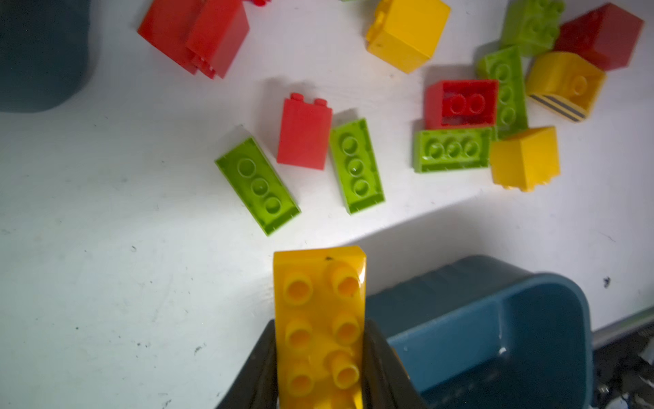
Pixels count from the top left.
Width of the green brick at [246, 168] greater than 1 cm?
Answer: yes
